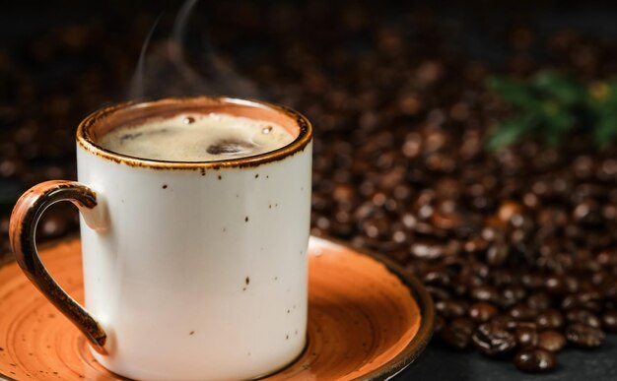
Measure the brown ceramic edge at (x=166, y=164) for me, longest side. (in millimetres) Return JSON. -> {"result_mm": 60}
Measure the roasted coffee bean at (x=535, y=360) for me, longest side. (in millimetres) Return JSON. -> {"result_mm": 12}
Measure the brown rim glaze at (x=193, y=106) for me, longest side. (in millimetres) Return JSON. -> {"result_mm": 64}
Measure the coffee crema foam for me, longest side. (in millimetres) Return JSON. -> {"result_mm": 52}
Measure the mug handle for me, longest side. (in millimetres) Return JSON. -> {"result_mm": 44}
Would you mind estimating how wide the roasted coffee bean at (x=535, y=360) is (millimetres)? Return JSON. -> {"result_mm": 7}
With the gripper opened to 10 millimetres, will the mug handle fit between the fingers? Return JSON. -> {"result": false}
